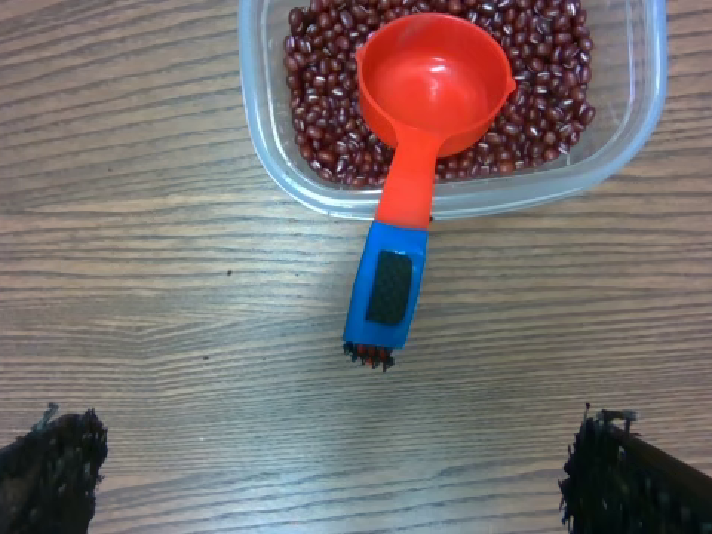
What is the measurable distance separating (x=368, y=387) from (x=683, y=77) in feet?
0.761

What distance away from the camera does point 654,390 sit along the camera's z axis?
0.267 m

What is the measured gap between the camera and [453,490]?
278 mm

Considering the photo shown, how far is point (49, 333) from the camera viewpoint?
10.83 inches

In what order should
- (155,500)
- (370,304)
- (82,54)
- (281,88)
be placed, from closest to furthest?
(370,304) → (281,88) → (82,54) → (155,500)

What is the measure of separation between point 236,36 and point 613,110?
0.619ft

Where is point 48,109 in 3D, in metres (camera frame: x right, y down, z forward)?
(-0.172, -0.088, 0.261)

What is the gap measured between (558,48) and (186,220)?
20.4 cm

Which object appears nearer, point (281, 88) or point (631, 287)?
point (281, 88)

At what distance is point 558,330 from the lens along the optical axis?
0.265m

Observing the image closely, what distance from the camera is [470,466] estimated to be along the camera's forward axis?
0.276 m

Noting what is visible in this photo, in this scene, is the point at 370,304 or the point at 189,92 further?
the point at 189,92

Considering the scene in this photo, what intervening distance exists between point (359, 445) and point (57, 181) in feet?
0.750

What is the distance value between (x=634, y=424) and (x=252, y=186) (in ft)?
0.815

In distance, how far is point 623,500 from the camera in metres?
0.082

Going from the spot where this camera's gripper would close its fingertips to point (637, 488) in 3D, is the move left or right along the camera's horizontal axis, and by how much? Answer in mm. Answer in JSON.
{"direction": "right", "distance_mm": 48}

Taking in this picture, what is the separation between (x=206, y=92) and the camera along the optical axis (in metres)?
0.258

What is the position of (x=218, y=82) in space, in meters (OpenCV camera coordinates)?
(-0.074, -0.100, 0.257)

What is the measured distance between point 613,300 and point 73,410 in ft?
1.032

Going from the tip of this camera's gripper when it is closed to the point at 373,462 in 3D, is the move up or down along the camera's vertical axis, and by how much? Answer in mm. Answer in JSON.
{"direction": "down", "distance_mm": 78}

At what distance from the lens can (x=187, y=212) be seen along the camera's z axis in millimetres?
265

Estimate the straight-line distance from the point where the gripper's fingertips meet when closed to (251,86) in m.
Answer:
0.143

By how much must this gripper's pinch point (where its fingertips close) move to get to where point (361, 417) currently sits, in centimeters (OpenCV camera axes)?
(0.6, 5.1, 18.0)

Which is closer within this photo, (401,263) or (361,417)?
(401,263)

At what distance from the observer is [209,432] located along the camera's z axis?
10.97 inches

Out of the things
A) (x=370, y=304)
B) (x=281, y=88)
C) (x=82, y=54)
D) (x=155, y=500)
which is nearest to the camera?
(x=370, y=304)

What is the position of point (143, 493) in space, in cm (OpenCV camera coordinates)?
(-12.8, 13.6, 28.4)
